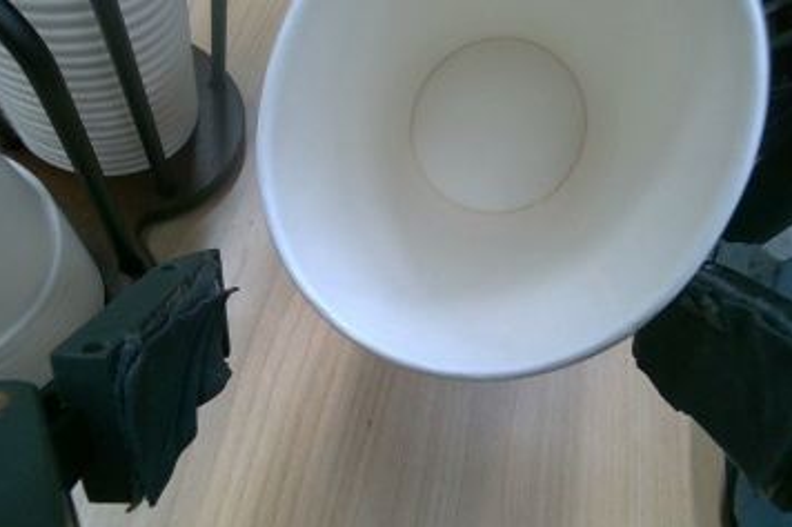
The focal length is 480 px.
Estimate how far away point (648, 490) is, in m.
0.223
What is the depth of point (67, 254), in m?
0.147
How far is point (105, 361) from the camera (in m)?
0.062
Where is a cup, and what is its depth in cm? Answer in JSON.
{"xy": [499, 167], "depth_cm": 10.9}
